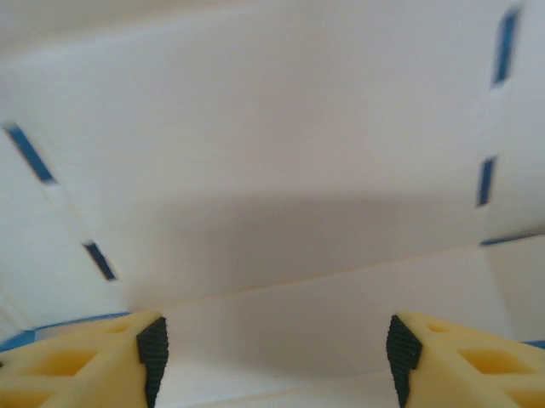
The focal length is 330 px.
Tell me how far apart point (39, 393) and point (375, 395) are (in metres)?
0.109

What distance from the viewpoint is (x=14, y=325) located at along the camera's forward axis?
14.3cm

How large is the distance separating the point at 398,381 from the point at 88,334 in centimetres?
7.8

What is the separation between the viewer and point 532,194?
137 mm

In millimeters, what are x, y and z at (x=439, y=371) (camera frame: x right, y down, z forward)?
(33, 34, 66)

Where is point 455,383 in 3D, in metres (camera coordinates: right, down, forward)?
(0.033, 0.034, 0.061)

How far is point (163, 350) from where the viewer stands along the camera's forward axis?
9.3 cm

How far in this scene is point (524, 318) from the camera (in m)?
0.126

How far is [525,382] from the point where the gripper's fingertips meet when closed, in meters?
0.056

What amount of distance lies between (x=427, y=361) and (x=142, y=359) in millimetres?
65

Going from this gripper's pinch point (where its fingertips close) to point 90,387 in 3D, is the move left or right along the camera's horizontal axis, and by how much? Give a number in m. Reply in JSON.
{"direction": "left", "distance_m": 0.033}

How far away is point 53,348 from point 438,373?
8.0 cm

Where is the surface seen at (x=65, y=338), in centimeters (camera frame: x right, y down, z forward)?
(-4.6, 3.0, 7.2)

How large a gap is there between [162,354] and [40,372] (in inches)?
1.23

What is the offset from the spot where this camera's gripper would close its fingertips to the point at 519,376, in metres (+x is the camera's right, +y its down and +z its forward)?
(0.043, -0.004, -0.034)

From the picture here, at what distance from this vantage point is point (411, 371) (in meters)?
0.080

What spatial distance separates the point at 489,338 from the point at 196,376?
0.106 meters

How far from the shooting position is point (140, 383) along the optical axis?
0.256 feet

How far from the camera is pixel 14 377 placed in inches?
2.31

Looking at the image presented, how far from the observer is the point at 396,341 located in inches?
3.50

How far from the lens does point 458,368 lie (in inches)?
2.40
